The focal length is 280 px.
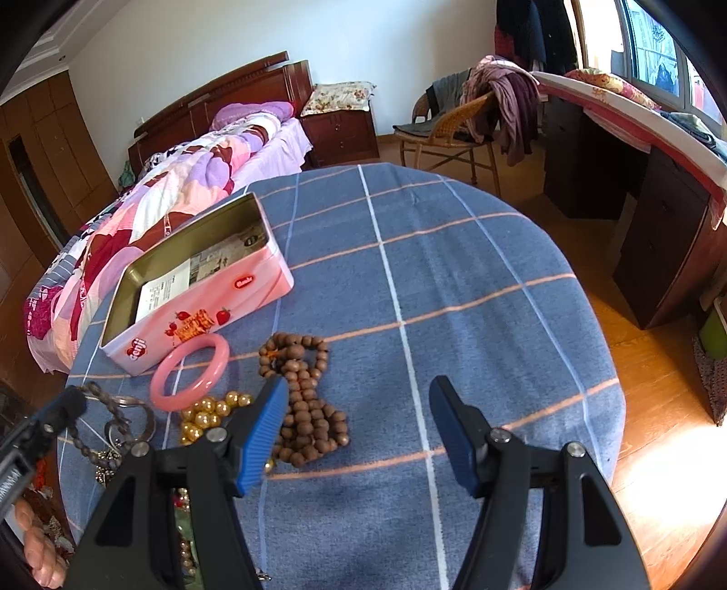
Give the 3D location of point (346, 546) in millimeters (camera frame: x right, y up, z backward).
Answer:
(-4, -115, -99)

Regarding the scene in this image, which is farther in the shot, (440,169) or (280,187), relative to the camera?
(440,169)

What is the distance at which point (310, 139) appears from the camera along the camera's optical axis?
183.4cm

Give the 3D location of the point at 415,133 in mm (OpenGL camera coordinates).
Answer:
(265, 773, -1020)

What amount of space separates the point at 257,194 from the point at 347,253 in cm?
22.9

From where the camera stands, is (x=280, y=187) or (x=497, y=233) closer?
(x=497, y=233)

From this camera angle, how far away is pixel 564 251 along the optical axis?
3.179ft

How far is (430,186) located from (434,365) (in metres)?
0.22

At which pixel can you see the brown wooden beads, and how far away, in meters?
[300,400], 0.140 meters

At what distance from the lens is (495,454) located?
2.60 inches

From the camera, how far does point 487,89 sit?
68.0 centimetres

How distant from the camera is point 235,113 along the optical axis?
1.55 metres

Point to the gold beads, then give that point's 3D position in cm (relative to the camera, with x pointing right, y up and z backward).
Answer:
(205,417), at (-9.3, -6.8, -14.7)

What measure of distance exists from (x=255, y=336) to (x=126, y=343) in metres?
0.13

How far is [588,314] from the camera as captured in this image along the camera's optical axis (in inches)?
5.50

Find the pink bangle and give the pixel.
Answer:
(191,377)

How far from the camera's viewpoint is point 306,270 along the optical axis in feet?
0.79

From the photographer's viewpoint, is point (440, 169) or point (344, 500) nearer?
point (344, 500)

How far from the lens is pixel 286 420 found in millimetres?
131

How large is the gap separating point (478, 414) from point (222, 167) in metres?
1.11
